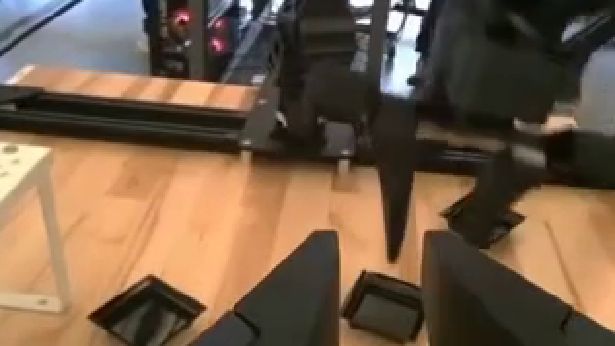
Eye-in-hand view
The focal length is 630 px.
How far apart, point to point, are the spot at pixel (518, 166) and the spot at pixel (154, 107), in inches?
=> About 20.2 in.
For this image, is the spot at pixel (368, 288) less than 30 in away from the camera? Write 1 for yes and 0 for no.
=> 1
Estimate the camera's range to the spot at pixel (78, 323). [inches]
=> I'd say 18.8 in.
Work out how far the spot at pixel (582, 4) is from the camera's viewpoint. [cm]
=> 30.8 cm, roughly.
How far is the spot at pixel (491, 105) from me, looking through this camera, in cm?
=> Roughly 32.9 cm from the viewpoint.
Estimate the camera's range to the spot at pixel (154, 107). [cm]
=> Roughly 76.0 cm.
